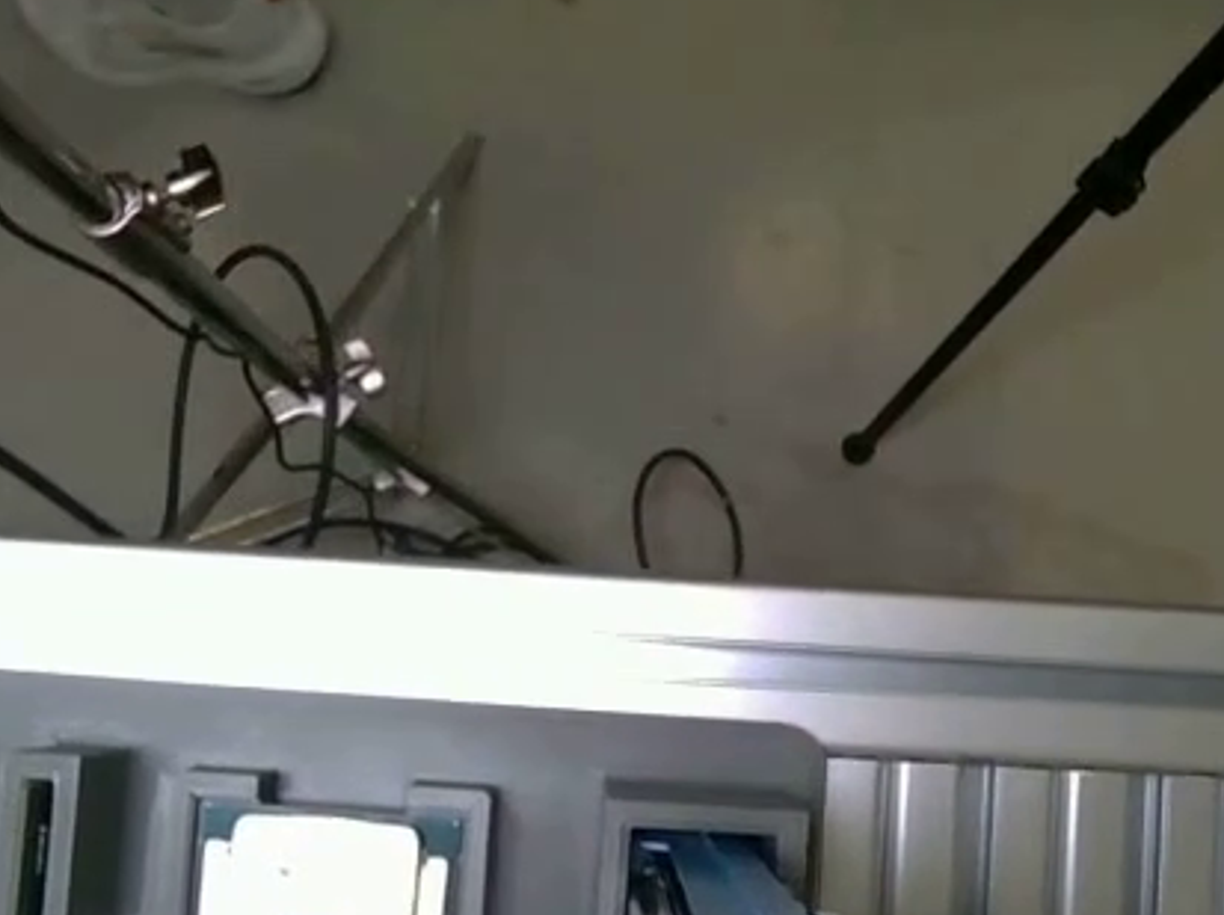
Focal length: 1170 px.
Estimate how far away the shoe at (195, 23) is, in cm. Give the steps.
Real span ≈ 26.9 cm
Endpoints: (26, 18), (328, 28)
Span in the image = √((328 - 26)² + (28 - 18)²) = 302 px
Distance from the camera = focal length · real span / span in the image = 1170 · 26.9 / 302 = 104.2 cm
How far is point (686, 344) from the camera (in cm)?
110.2
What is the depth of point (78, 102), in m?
1.078
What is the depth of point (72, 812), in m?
0.225
